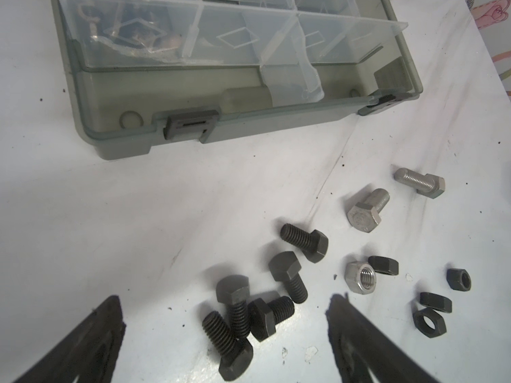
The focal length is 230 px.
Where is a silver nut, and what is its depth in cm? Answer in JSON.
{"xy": [360, 274], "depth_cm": 20.3}
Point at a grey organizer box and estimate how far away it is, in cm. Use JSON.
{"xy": [207, 64], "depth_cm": 19.2}
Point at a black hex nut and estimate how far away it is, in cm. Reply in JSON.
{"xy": [433, 301], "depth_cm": 22.3}
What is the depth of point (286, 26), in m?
0.171
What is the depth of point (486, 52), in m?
0.440
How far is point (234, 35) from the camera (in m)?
0.167
